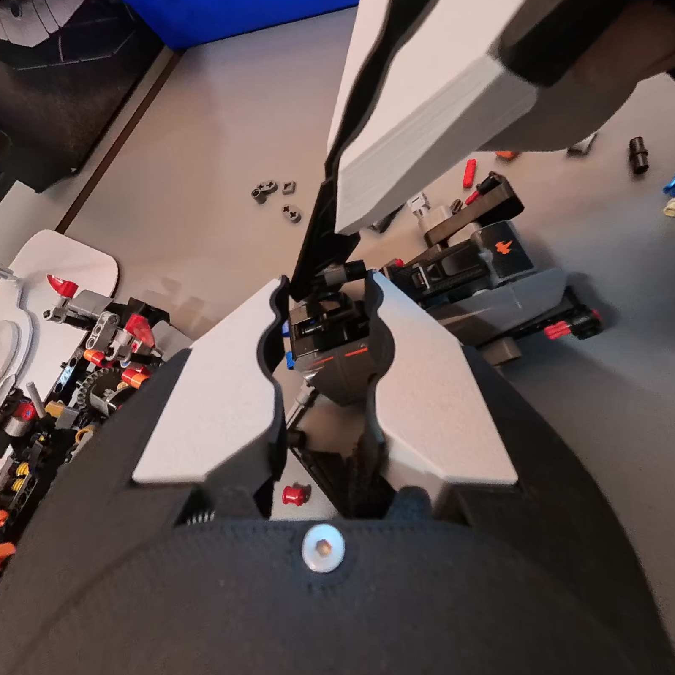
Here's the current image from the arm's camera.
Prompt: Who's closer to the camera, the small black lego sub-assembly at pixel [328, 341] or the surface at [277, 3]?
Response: That would be the small black lego sub-assembly at pixel [328, 341].

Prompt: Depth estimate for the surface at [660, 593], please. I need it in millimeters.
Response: Depth: 111 mm.

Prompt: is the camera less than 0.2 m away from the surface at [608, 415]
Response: yes

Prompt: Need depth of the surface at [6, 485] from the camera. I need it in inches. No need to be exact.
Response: The camera is 7 in from the surface at [6, 485].

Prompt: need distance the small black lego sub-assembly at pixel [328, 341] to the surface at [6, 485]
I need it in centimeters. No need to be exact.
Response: My estimate is 19 cm.

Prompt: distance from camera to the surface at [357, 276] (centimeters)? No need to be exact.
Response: 13 cm or so.

